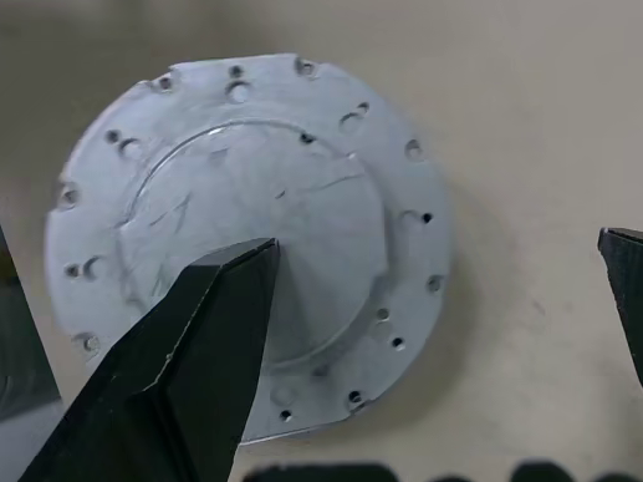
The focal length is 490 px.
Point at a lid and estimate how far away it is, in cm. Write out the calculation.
Pixel: (251, 209)
Edge pixels: (70, 157), (437, 319)
Apparent size = √((437 − 70)² + (319 − 157)²) = 401 px
Physical size ≈ 8.8 cm
Distance from the camera = focal length × physical size / apparent size = 490 × 8.8 / 401 = 10.8 cm
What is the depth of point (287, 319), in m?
0.102
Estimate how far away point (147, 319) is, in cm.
6.6
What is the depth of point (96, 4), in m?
0.177
